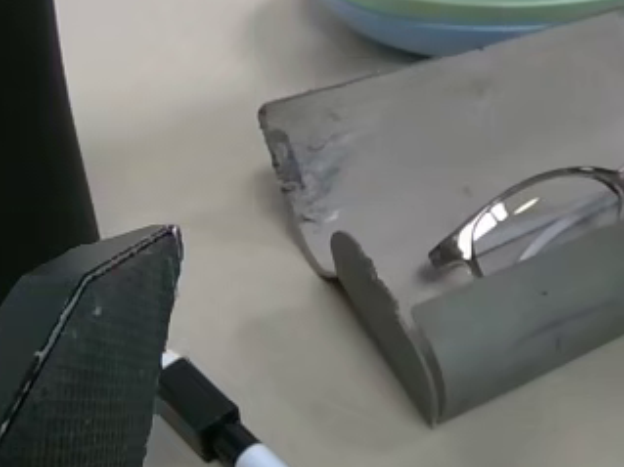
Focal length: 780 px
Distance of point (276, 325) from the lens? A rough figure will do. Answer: Close to 22 cm.
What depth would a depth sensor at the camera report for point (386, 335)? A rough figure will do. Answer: Maybe 20 cm.
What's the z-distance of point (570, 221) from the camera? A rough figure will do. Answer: Depth: 23 cm.
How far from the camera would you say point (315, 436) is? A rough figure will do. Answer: Maybe 19 cm.
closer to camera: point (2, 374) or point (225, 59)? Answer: It's point (2, 374).
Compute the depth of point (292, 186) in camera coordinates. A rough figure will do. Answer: 26 cm.
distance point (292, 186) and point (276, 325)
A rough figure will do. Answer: The distance is about 6 cm.
